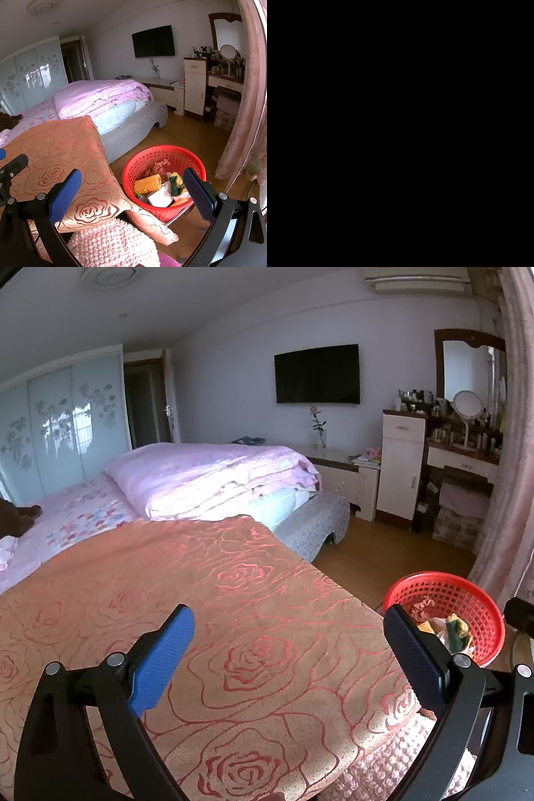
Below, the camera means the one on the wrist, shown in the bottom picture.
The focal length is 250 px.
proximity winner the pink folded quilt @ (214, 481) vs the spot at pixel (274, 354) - the pink folded quilt @ (214, 481)
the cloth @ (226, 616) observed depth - 27.5 cm
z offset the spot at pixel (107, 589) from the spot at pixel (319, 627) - 7.1 cm
